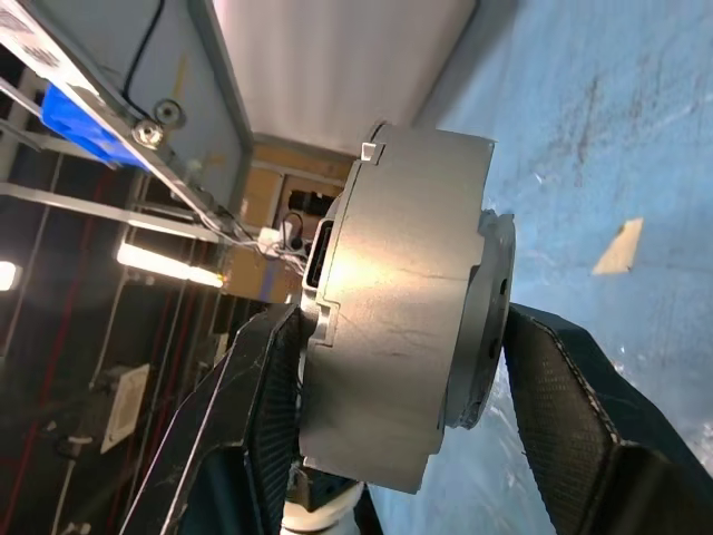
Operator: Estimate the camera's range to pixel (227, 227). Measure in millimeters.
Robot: 1102 mm
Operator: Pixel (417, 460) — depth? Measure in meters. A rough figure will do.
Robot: 0.09 m
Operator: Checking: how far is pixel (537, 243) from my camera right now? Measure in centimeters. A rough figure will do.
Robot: 29 cm
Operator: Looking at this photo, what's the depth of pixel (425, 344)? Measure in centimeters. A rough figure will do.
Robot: 8 cm
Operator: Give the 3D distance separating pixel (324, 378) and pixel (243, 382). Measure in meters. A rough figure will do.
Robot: 0.02 m
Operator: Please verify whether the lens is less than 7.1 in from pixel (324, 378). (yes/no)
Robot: Yes
